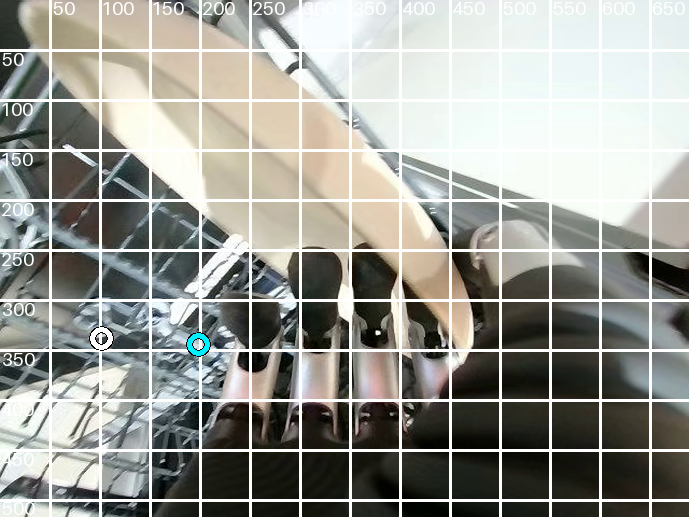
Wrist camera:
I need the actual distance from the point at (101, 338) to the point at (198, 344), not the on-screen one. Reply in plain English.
approx 8.2 centimeters
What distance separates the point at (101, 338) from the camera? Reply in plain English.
Maybe 30.0 centimeters.
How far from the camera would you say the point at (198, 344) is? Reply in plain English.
Somewhere near 33.9 centimeters.
